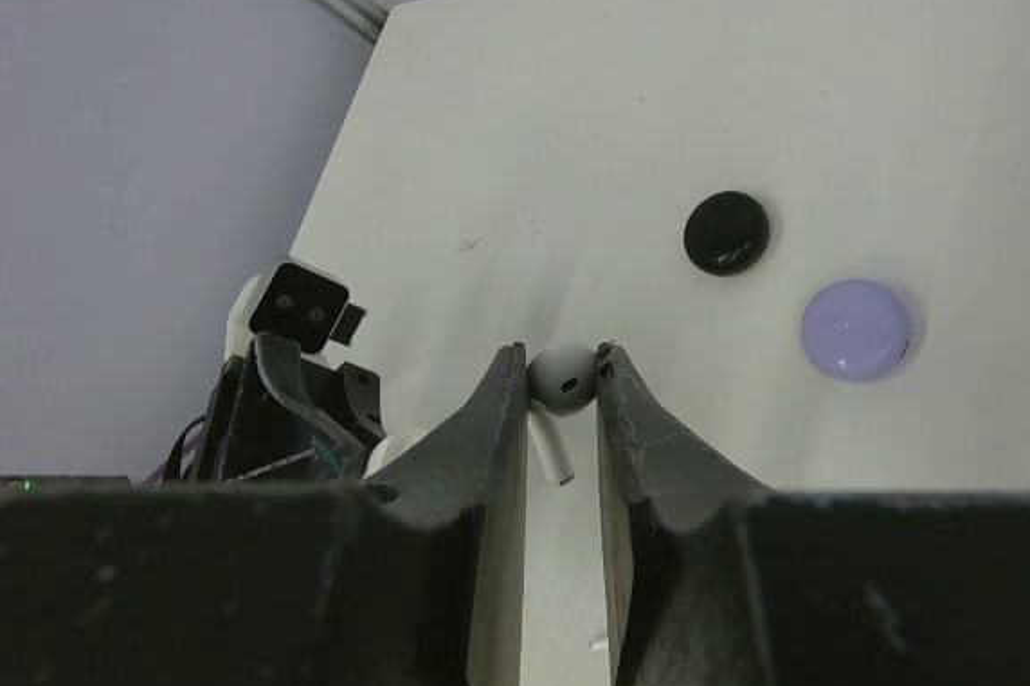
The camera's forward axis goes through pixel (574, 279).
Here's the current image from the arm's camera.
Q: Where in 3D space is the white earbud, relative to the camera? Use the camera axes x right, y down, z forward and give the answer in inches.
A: (-0.1, 0.7, 5.3)
